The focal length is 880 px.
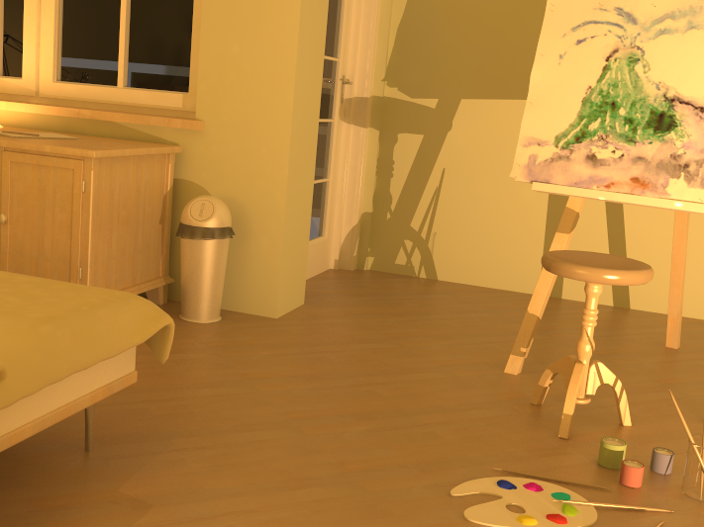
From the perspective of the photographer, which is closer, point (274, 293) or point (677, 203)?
point (677, 203)

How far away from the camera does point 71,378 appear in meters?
2.12

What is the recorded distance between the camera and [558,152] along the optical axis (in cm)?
332

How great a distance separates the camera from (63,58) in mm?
4222

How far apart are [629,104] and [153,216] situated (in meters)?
2.01

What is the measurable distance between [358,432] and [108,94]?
230 cm

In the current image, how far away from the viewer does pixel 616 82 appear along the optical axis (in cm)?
324

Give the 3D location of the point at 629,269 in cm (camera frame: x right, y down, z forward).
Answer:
(87, 2, 279)

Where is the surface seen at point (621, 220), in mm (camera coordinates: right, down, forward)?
(1443, -229, 4745)

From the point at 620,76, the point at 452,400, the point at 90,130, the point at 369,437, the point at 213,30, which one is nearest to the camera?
the point at 369,437

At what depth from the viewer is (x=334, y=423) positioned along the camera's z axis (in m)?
2.72

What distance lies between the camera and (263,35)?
12.2ft

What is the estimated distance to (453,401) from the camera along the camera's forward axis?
9.94 ft

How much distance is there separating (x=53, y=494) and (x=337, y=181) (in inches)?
125

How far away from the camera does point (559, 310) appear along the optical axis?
459cm

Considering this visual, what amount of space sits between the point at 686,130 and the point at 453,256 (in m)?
2.09

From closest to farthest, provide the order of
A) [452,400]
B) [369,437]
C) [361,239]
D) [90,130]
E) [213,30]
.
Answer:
[369,437] < [452,400] < [213,30] < [90,130] < [361,239]

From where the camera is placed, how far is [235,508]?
2116mm

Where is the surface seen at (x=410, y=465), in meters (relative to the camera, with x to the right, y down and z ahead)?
(0.16, 0.56, 2.47)

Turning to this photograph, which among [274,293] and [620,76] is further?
[274,293]

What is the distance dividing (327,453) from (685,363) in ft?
6.53

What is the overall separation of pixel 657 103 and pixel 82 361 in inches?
86.4

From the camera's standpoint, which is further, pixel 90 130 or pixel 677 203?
pixel 90 130
